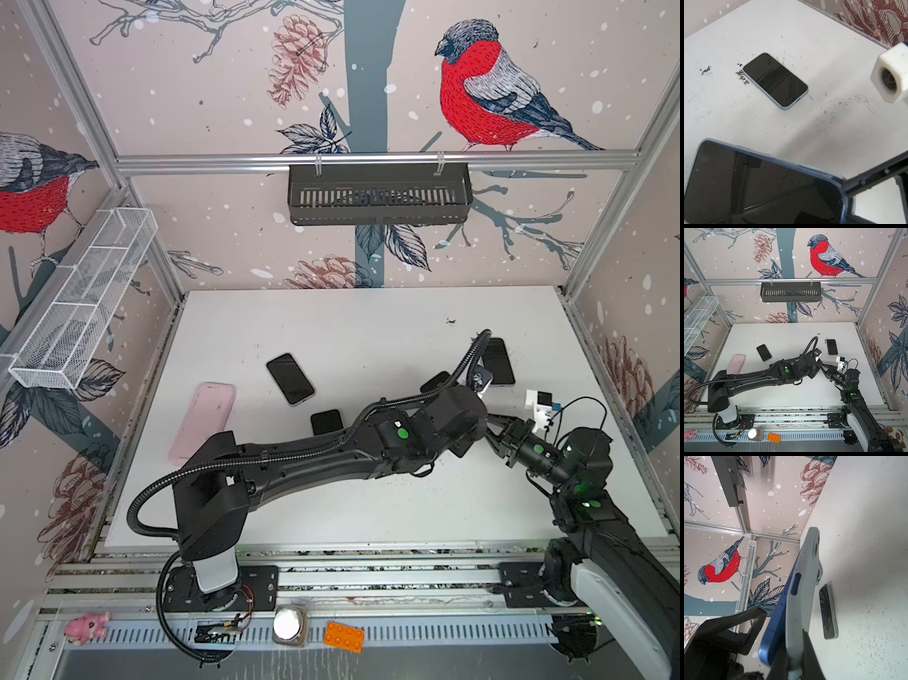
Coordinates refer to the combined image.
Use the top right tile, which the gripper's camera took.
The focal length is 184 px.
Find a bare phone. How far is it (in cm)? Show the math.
Position in the image: (775, 80)
Opposite edges: (763, 92), (786, 68)
Span in pixels = √((786 − 763)² + (92 − 68)²) = 33 px
Actual span ≈ 7.3 cm
Depth = focal length × actual span ÷ span in pixels = 184 × 7.3 ÷ 33 = 40.7 cm
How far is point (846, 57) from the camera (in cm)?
42.6
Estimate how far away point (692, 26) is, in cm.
50.5
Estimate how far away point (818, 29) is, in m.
0.48
